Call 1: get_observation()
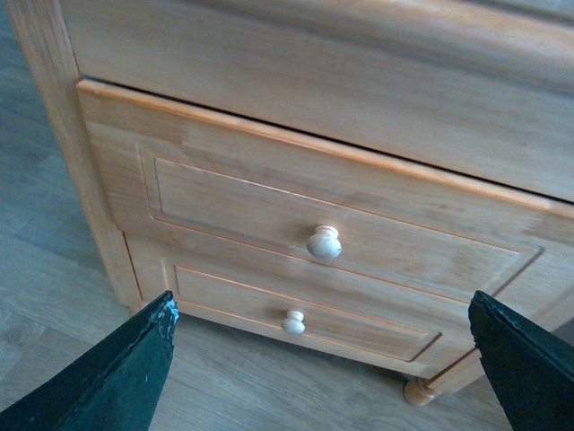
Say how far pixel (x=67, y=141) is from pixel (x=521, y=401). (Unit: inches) 12.1 inches.
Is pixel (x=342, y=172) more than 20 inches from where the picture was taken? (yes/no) No.
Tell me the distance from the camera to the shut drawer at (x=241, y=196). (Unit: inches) 10.4 inches.
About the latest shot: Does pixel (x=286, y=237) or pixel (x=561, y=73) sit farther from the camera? Pixel (x=286, y=237).
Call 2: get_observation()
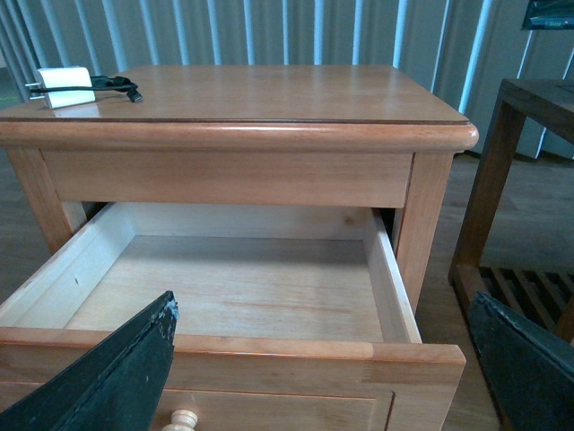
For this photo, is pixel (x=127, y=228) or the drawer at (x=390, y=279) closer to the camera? The drawer at (x=390, y=279).
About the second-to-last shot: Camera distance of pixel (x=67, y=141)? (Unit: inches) 10.6 inches.
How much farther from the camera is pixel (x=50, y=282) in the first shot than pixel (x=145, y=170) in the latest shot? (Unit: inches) 8.2 inches.
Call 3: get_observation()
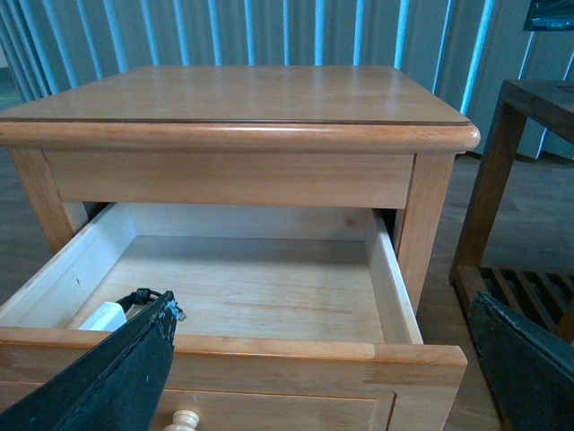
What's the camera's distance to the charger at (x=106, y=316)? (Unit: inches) 13.1 inches.
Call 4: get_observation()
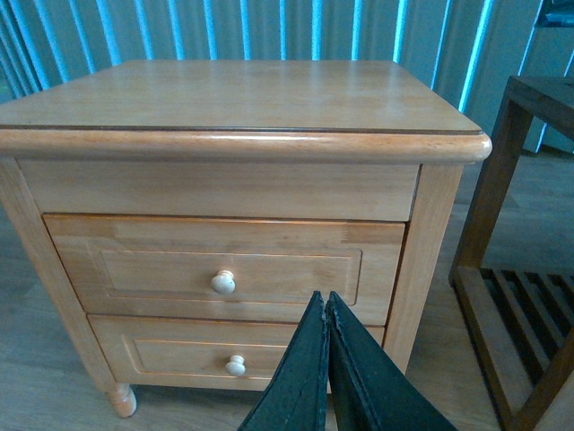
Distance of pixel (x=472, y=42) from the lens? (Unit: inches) 51.0 inches.
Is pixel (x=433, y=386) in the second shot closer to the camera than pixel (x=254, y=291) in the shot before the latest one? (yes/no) Yes.
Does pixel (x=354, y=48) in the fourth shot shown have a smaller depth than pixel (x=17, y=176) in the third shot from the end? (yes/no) No.
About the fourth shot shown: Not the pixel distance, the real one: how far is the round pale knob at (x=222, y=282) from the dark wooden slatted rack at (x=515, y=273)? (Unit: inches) 27.4 inches.
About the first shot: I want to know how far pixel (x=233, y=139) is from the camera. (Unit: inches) 9.1 inches.
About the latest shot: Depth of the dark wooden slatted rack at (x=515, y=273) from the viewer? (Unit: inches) 30.4 inches.
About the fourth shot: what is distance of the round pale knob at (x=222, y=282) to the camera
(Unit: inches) 14.5 inches.
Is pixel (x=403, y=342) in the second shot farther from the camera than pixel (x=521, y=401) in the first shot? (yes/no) Yes.
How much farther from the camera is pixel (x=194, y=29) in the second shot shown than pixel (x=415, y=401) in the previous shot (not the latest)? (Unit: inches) 46.6 inches.
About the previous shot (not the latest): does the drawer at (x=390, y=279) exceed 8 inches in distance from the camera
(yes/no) Yes.
